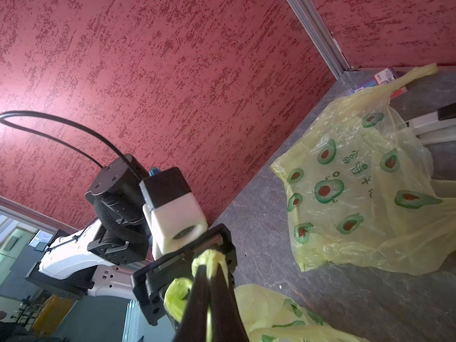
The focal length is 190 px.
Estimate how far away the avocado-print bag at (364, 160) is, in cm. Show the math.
Physical size ≈ 37.9 cm
Edge pixels: (340, 97), (409, 273)
Apparent size = √((409 − 340)² + (273 − 97)²) = 189 px
Depth = focal length × physical size / apparent size = 190 × 37.9 / 189 = 38.1 cm
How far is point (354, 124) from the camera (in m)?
0.459
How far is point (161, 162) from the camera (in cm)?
67.7
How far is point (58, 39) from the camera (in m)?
0.493
